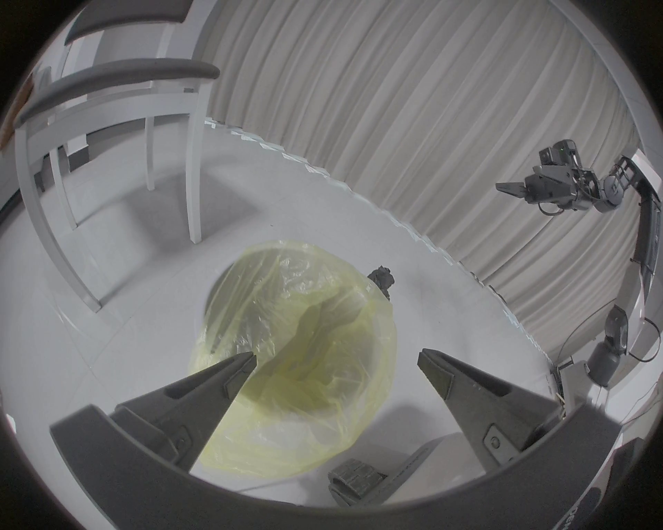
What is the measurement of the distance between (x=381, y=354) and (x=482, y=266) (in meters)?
1.558

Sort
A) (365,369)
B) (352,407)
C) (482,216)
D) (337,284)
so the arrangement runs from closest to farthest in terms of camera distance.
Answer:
(352,407) < (365,369) < (337,284) < (482,216)

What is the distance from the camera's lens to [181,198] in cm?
52.3

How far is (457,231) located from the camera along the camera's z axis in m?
1.179

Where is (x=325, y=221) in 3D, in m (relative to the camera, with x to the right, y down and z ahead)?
(-0.028, -0.213, 0.836)

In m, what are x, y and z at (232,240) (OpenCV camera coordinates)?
(-0.317, -0.080, 0.522)

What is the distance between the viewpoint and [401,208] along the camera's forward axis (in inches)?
49.47

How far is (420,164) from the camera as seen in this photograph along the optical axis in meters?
1.045

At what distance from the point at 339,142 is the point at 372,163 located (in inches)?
11.42

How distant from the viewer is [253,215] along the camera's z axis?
0.639 metres

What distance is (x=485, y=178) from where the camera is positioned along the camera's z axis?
891 millimetres

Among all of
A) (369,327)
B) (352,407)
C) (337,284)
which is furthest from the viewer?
(337,284)

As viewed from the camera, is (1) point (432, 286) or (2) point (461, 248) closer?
(1) point (432, 286)

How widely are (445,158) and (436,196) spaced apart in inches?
10.78

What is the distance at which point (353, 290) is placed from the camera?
0.275 meters

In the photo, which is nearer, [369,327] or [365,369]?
[365,369]

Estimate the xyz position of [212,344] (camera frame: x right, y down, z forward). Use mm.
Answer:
(-113, 75, 140)

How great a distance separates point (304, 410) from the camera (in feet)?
0.450

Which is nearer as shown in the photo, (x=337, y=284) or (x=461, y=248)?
(x=337, y=284)

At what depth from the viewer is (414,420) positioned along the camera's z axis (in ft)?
1.272

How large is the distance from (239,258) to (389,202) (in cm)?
127.6

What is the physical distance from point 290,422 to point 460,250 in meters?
1.573

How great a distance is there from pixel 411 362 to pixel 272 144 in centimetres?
165.5
